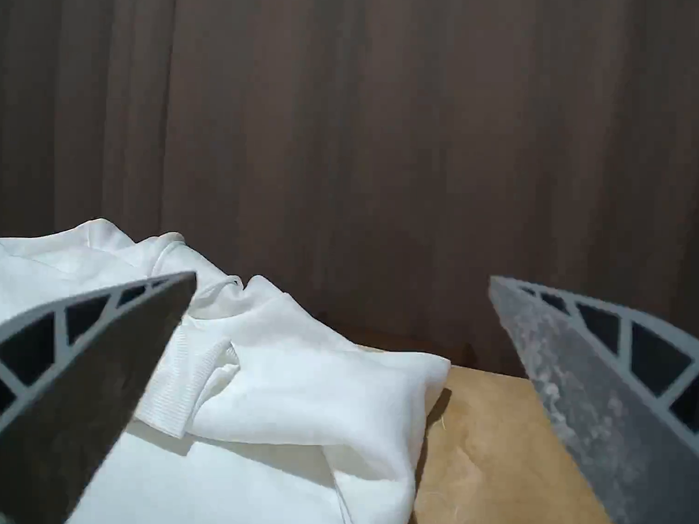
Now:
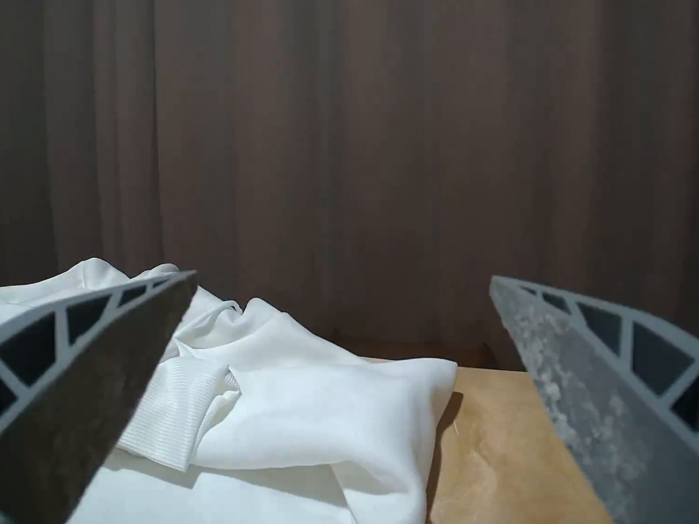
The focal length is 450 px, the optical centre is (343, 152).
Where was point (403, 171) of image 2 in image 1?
[409, 166]
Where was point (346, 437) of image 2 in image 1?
[344, 421]
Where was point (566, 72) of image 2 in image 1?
[582, 87]
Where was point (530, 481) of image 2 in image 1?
[511, 482]
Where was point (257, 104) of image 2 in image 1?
[272, 82]
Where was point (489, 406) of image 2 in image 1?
[476, 405]
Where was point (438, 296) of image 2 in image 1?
[428, 292]
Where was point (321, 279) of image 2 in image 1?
[314, 262]
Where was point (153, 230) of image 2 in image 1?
[154, 195]
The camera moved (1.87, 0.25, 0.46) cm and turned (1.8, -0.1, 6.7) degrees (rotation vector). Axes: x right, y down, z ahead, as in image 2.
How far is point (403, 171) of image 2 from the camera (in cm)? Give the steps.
Same point in image 1: (409, 166)
Lens distortion: small
Without the rotation = (409, 166) rotated by (-1.8, 0.1, -6.7) degrees = (412, 172)
Disparity in x = 412 - 403 = 9 px, too small to triangulate
Depth by eye ≈ 99.7 cm
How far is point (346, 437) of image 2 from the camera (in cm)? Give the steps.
Same point in image 1: (344, 421)
Lens distortion: too large to triangulate
Depth by eye ≈ 25.7 cm
